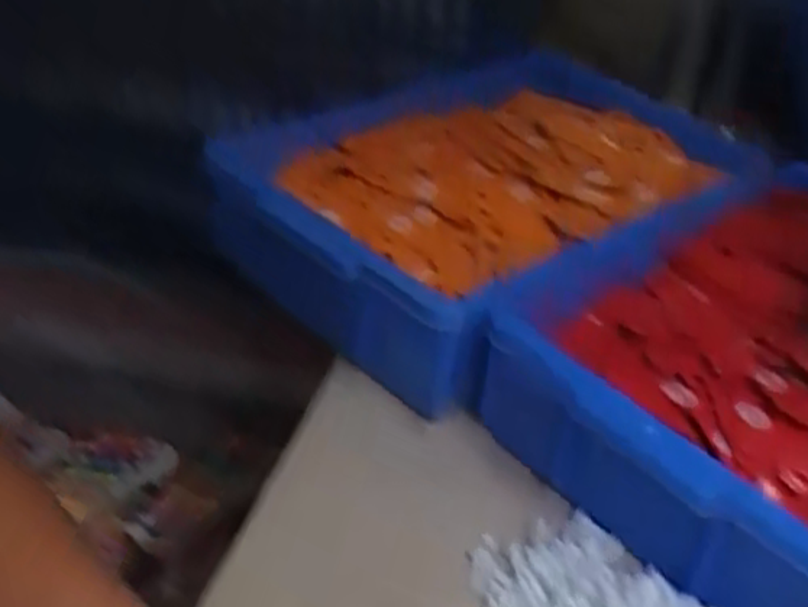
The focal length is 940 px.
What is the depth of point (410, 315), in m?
0.641
